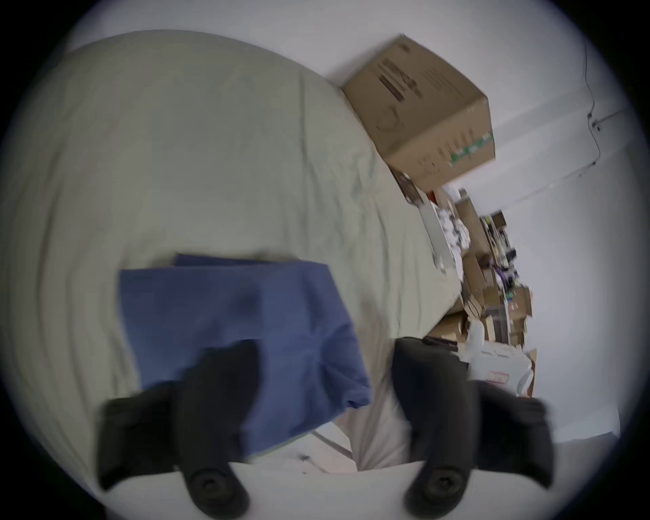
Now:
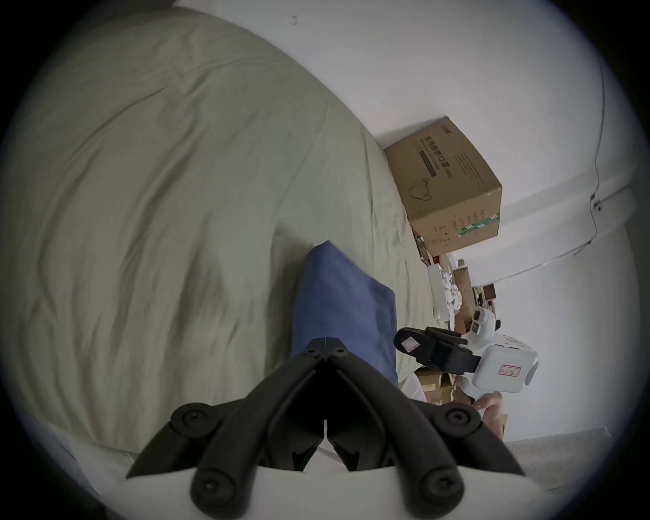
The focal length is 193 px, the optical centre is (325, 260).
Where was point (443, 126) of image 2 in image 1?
[400, 44]
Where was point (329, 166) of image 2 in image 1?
[220, 129]
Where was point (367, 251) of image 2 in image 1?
[292, 221]
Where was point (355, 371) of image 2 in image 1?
on the gripper
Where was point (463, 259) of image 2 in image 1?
[465, 189]
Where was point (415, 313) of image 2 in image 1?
[403, 274]
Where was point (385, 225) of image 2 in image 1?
[335, 173]
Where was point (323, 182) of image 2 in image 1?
[203, 156]
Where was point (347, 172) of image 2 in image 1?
[258, 126]
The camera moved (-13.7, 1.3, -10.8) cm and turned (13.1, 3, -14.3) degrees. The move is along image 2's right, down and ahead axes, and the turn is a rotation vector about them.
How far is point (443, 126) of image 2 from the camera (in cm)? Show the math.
Same point in image 1: (400, 44)
Lens distortion: too large to triangulate
Depth by eye ≈ 81.5 cm
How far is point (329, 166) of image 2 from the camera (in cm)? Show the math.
Same point in image 1: (220, 129)
Lens distortion: too large to triangulate
Depth by eye ≈ 37.3 cm
